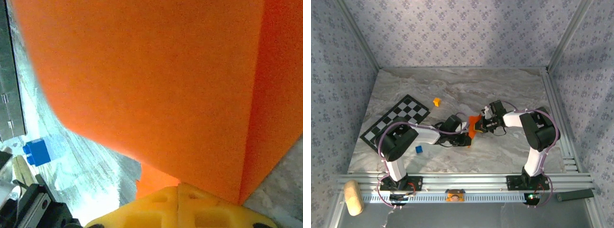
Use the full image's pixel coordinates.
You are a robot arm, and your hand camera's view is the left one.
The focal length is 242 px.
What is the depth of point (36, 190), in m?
0.161
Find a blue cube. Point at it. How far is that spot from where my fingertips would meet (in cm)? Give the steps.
Where the fingertips would meet: at (179, 197), depth: about 9.3 cm
Blue cube: at (38, 150), depth: about 32.6 cm
Ahead = object depth - fingertip depth = 32.6 - 9.3 = 23.3 cm
Right of the fingertips: about -18.9 cm
Down from the fingertips: about 2.6 cm
Straight-line distance = sqrt(ahead^2 + right^2 + down^2) = sqrt(23.3^2 + (-18.9)^2 + 2.6^2) = 30.1 cm
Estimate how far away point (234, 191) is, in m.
0.072
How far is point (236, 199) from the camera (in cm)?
7.2
